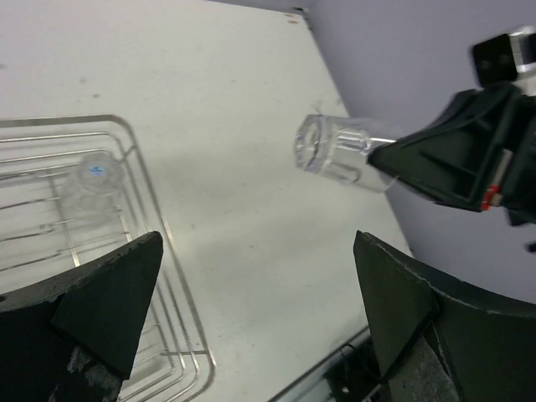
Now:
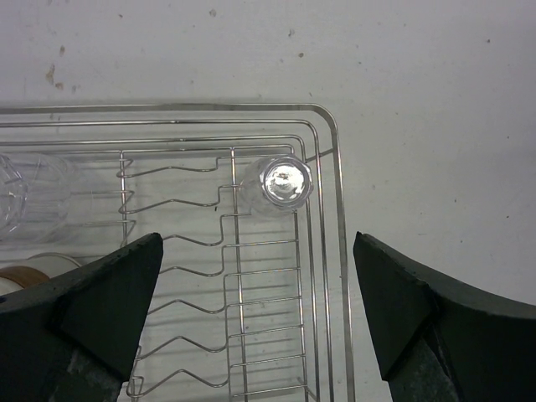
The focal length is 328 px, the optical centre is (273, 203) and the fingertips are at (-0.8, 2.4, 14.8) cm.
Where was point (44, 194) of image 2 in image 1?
out of view
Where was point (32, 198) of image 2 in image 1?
out of view
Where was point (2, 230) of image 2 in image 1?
out of view
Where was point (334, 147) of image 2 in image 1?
[135, 145]
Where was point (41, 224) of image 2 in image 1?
out of view
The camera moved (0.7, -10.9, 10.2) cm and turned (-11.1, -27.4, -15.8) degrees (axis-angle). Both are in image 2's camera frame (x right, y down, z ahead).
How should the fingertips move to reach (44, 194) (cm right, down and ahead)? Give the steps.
Same point in image 1: out of view, so can't triangulate
Depth ≈ 25.4 cm
Right of the camera ≈ -18.0 cm
Down from the camera ≈ -0.7 cm
From the fingertips = (right, down, depth) − fingertips = (-18.0, -0.7, 25.4) − (-0.8, 2.4, 14.8) = (-17.2, -3.1, 10.6) cm
Between the fingers? no
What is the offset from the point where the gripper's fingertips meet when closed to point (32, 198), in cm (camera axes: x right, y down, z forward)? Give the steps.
Same point in image 1: out of view, so can't triangulate
Depth ≈ 23.6 cm
Right of the camera ≈ -17.6 cm
Down from the camera ≈ -0.3 cm
From the fingertips = (right, down, depth) − fingertips = (-17.6, -0.3, 23.6) − (-0.8, 2.4, 14.8) = (-16.8, -2.7, 8.8) cm
Between the fingers? no
